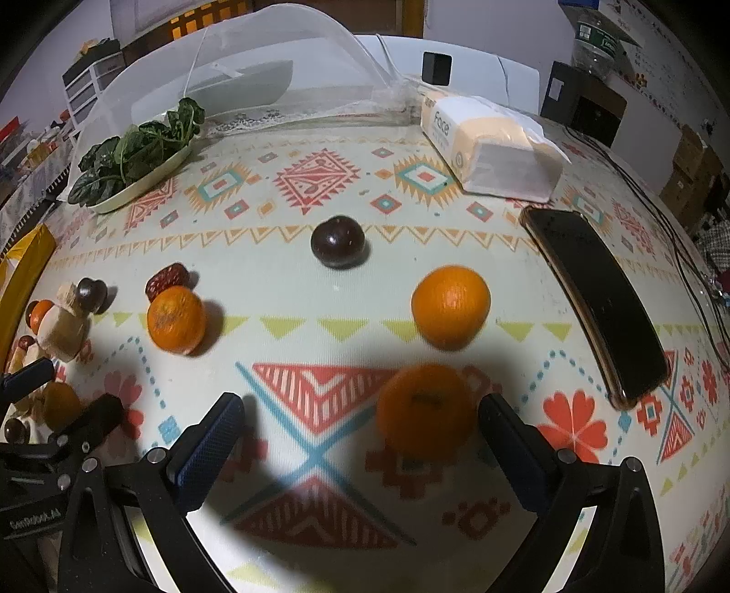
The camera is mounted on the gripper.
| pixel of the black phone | (598, 297) |
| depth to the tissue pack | 6 in |
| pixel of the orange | (426, 410) |
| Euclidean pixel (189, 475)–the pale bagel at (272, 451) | not found |
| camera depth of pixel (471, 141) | 6 in |
